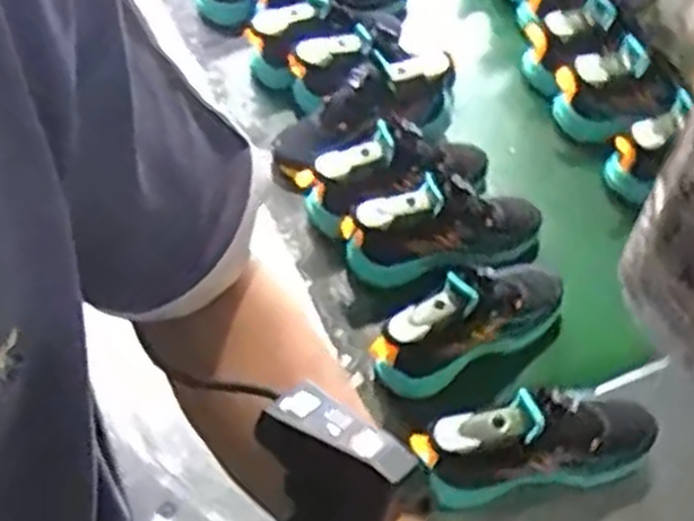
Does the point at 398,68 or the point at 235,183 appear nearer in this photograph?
the point at 235,183

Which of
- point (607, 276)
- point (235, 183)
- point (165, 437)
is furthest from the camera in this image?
point (607, 276)

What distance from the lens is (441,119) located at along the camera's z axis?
108.9 centimetres

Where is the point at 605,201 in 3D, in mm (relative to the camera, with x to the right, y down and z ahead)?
(328, -75, 1090)

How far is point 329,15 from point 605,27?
1.174 feet

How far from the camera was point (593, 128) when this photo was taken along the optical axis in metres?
1.08

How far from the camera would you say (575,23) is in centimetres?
113.2

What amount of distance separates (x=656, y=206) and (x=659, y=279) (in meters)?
0.04

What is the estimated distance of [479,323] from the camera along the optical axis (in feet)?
2.87

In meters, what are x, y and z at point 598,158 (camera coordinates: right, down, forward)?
(0.328, -0.133, 1.122)

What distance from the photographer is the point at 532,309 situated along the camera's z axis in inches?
35.56

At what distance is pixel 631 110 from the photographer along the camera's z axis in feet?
3.50

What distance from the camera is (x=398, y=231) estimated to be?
0.96m

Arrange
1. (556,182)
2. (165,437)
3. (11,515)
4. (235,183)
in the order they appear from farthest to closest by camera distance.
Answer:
(556,182) > (165,437) > (235,183) > (11,515)

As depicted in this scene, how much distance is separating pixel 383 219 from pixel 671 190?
1.838 feet

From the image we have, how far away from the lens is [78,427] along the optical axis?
0.35m

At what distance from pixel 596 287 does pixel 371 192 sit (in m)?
0.28

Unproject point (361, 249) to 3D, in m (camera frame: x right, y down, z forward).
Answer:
(0.016, -0.013, 0.991)

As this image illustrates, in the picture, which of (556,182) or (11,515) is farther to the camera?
(556,182)

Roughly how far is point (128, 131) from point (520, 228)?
28.29 inches

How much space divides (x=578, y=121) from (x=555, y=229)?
16.2 centimetres

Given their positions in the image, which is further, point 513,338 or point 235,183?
point 513,338

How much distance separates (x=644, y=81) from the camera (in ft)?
3.56
